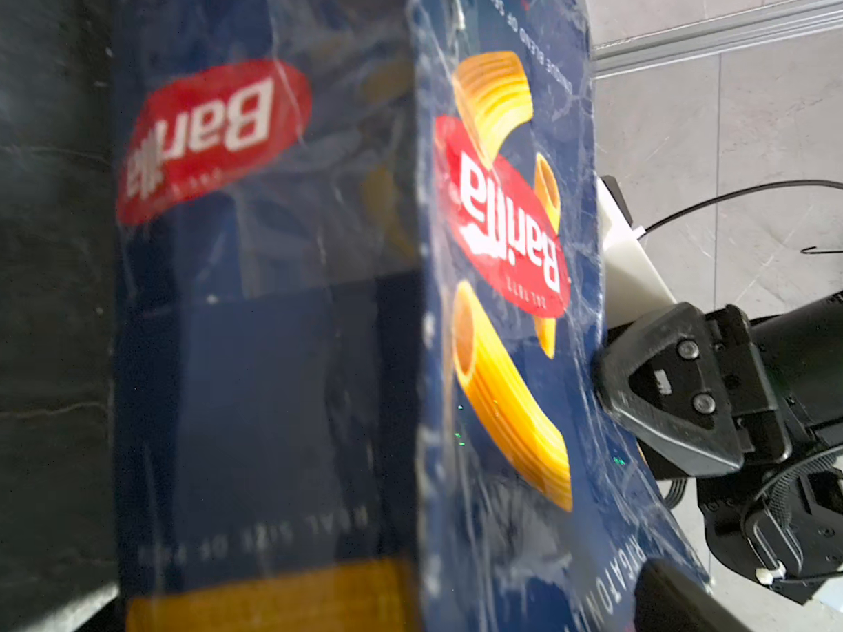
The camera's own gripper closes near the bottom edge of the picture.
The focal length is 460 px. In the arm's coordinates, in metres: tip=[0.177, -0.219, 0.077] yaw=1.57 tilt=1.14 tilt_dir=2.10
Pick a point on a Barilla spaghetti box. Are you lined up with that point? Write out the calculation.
Barilla spaghetti box: at (421, 67)
Spot straight below the gripper: (199, 535)
Gap right in the picture ≈ -0.029 m, ignoring height (the point only appears right of the landing spot because of the viewpoint)
Gap up in the picture ≈ 0.084 m
Picture right, in the arm's axes = (cos(yaw), sin(yaw)) = (cos(1.57), sin(1.57)) = (0.001, 1.000)
Picture up, in the arm's axes = (-sin(yaw), cos(yaw)) = (-1.000, 0.001)
Move = gap right × picture right + gap up × picture up = -0.029 × (0.001, 1.000) + 0.084 × (-1.000, 0.001) = (-0.084, -0.029) m
New position = tip + move = (0.177, -0.219) + (-0.084, -0.029) = (0.093, -0.248) m
Distance to move = √((-0.084)² + (-0.029)²) = 0.089 m
Lined up (within 0.02 m)? 0.089 ≥ 0.02, so no
